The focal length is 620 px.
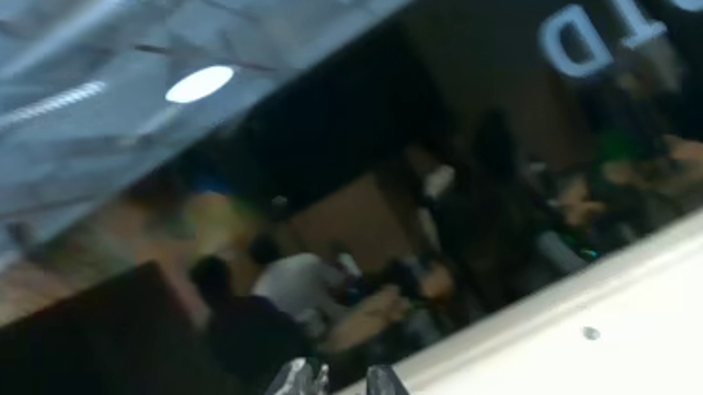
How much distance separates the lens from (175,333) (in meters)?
1.181

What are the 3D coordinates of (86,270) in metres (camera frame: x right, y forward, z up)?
(-0.535, 1.242, -0.147)

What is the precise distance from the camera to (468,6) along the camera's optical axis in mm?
955

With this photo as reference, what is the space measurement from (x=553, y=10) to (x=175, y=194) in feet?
2.497

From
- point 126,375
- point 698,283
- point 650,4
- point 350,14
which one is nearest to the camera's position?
point 698,283

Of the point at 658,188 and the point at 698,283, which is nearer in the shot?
the point at 698,283

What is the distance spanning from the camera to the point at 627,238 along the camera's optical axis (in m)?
0.844

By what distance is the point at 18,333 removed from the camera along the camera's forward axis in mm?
1236

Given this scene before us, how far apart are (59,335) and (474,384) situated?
2.757 ft

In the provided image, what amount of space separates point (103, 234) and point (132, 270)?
0.100 m

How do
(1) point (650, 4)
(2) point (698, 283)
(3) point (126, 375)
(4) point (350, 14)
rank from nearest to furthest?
(2) point (698, 283) → (1) point (650, 4) → (4) point (350, 14) → (3) point (126, 375)

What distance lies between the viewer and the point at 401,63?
1025mm

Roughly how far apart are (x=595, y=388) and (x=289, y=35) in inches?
29.51

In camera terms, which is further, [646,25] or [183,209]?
[183,209]

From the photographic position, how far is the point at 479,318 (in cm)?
94.1

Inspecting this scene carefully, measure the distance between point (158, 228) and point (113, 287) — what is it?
0.496 ft

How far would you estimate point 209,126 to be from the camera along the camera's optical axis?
1182 millimetres

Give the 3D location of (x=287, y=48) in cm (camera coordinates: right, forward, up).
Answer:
(-11.6, 111.1, 27.2)

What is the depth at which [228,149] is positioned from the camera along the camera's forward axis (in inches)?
46.13

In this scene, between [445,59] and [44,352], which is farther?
[44,352]

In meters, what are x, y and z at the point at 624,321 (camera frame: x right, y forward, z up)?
(0.339, 0.777, -0.154)

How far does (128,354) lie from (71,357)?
0.121 metres

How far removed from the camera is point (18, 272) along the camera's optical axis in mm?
1275
